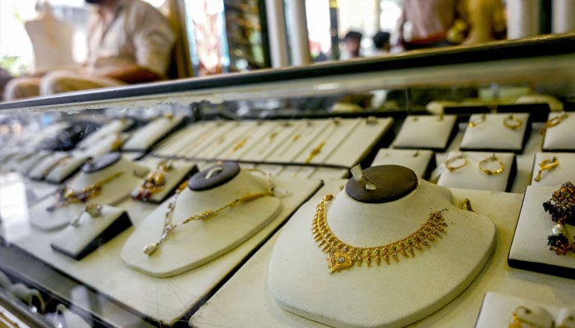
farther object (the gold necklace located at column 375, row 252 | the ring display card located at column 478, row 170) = ring display card
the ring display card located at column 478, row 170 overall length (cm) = 10
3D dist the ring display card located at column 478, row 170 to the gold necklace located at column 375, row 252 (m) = 0.26
